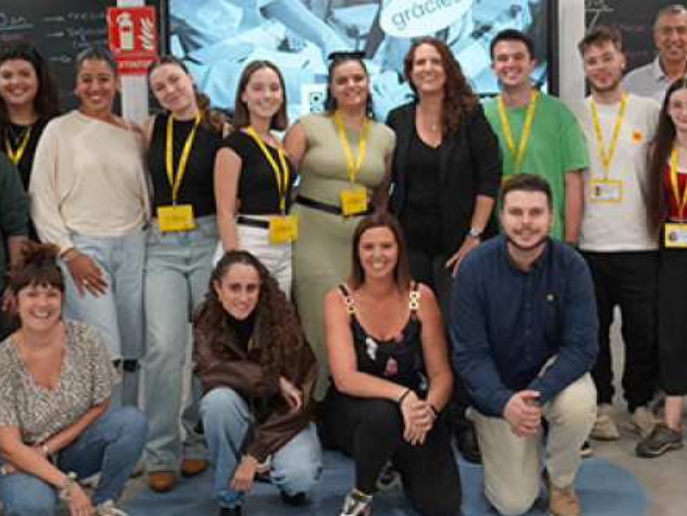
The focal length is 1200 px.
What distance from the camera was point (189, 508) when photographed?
4206 millimetres

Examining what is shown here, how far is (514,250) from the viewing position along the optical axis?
3.88m

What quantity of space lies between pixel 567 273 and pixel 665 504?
868 mm

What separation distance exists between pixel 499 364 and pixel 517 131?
98 centimetres

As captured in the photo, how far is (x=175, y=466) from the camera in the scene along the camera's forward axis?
4503 mm

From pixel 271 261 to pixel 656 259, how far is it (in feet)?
4.75

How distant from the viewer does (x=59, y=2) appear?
306 inches

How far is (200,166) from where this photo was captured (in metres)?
4.27

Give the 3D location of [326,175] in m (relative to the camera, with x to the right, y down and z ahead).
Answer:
(-0.06, -0.30, 4.34)

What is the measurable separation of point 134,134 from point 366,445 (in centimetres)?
144

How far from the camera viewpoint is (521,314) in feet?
12.8

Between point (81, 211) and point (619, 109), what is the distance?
2007 millimetres

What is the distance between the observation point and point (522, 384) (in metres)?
3.99

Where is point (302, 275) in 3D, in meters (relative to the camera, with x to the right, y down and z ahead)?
(-0.14, 0.06, 4.41)

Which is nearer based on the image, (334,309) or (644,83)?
(334,309)

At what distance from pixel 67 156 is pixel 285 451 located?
1.25 m

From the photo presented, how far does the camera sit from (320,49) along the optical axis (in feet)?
24.8

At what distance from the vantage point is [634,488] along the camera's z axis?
418 centimetres

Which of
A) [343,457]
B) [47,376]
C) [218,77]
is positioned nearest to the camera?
[47,376]

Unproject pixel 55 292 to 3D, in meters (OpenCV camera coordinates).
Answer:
(-0.87, 0.10, 3.78)

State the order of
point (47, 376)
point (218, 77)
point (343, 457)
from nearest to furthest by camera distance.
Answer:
point (47, 376) < point (343, 457) < point (218, 77)

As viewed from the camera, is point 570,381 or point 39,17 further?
point 39,17

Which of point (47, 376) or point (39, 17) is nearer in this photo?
point (47, 376)
